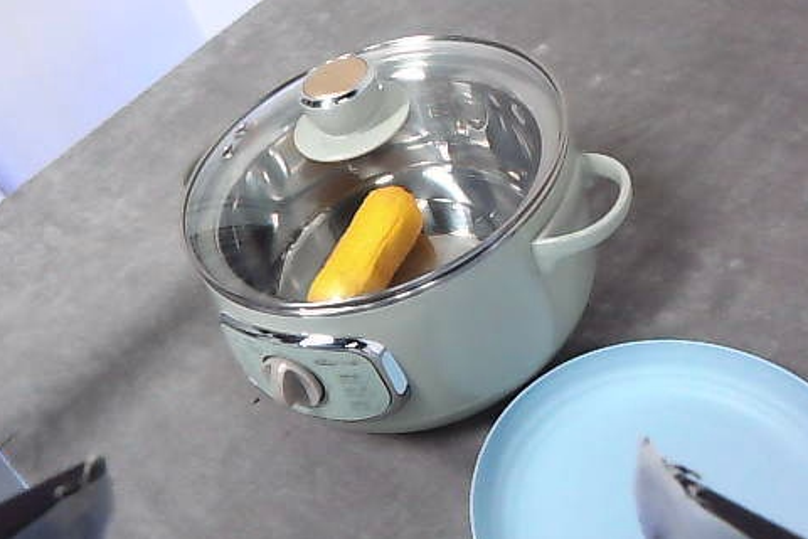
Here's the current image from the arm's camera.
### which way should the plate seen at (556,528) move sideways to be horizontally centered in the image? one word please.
left

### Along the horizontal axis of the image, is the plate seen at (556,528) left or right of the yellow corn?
right

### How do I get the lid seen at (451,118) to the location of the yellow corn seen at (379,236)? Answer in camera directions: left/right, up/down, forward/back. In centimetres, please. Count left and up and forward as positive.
(5.0, -8.5, -2.9)

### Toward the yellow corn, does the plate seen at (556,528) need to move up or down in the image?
up

